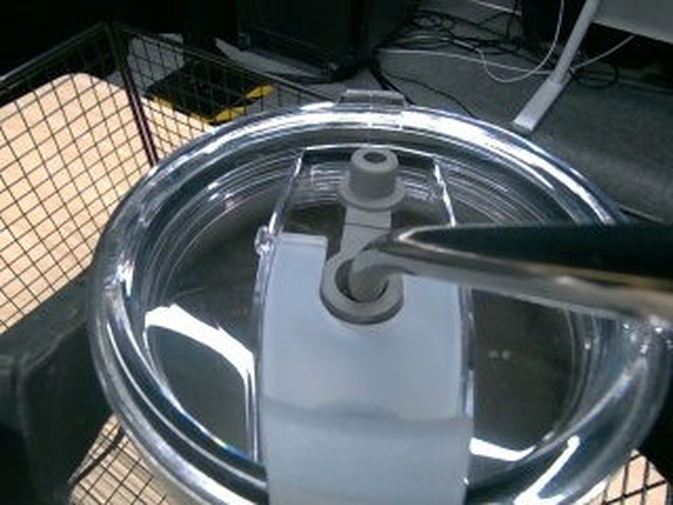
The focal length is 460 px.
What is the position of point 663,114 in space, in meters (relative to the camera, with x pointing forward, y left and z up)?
(1.724, -1.186, 0.501)

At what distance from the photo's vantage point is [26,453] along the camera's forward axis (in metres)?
0.06

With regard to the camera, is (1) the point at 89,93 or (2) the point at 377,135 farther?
(1) the point at 89,93

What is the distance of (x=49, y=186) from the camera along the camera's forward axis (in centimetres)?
40.2

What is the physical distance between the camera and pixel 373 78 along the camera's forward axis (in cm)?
176.9

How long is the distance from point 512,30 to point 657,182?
96.5 cm

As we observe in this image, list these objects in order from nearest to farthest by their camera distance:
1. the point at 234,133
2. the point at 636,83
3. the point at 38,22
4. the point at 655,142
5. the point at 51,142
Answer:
1. the point at 234,133
2. the point at 51,142
3. the point at 38,22
4. the point at 655,142
5. the point at 636,83

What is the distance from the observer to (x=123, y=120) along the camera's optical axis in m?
0.47

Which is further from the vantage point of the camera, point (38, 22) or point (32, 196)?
point (38, 22)

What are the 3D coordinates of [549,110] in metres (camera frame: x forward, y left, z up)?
(1.691, -0.768, 0.513)

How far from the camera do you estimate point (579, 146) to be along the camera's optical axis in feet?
5.14

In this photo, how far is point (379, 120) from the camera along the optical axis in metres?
0.12

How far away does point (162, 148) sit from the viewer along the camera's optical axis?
1.445 ft

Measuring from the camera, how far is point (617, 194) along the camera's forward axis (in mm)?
1426

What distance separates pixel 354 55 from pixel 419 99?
0.937 feet

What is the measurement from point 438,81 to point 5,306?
1.74m

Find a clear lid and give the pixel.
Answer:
[213,261]

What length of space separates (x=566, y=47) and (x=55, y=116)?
67.93 inches

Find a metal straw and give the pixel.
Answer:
(547,261)
